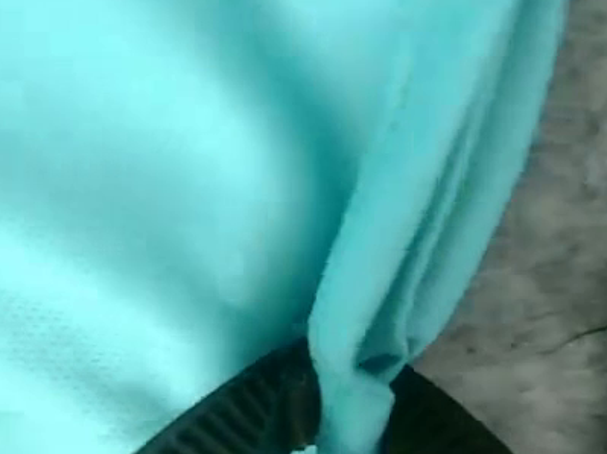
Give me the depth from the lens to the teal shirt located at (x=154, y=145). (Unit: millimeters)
102 millimeters
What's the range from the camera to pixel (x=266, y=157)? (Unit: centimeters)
10.0 centimeters
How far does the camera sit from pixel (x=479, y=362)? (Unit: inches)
4.6 inches
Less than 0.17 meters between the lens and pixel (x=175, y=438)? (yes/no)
Yes
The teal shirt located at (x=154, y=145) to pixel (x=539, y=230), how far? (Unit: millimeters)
59 millimeters
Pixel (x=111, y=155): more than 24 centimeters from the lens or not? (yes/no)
No
